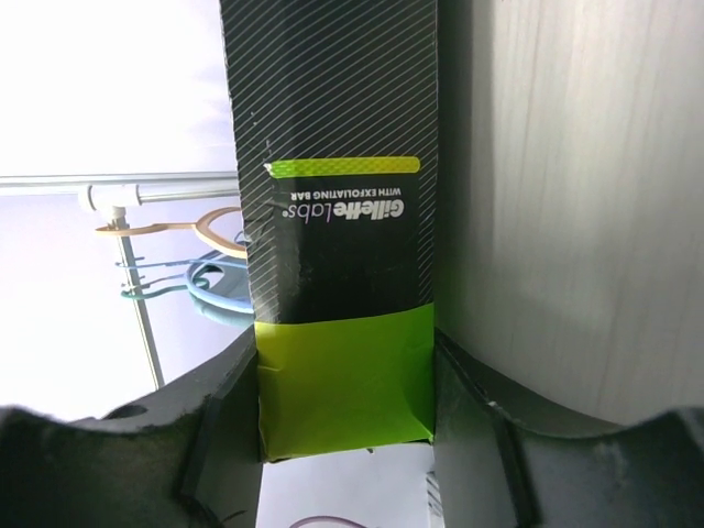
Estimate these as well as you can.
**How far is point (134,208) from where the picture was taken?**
21.7 inches

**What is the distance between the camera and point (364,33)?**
3.8 inches

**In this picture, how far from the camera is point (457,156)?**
4.8 inches

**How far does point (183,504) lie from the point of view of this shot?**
2.6 inches

